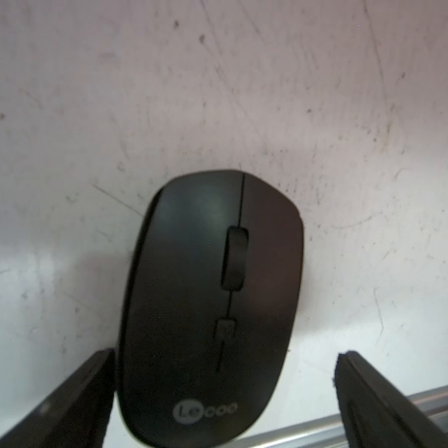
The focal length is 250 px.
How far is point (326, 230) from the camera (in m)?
0.112
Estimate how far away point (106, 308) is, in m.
0.094
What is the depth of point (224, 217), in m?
0.079
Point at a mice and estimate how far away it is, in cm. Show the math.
Pixel: (214, 285)
Opposite edges: (125, 295), (292, 326)
Apparent size = √((292 − 125)² + (326 − 295)²) = 170 px
Actual size ≈ 6.0 cm
Depth = focal length × actual size / apparent size = 250 × 6.0 / 170 = 8.8 cm
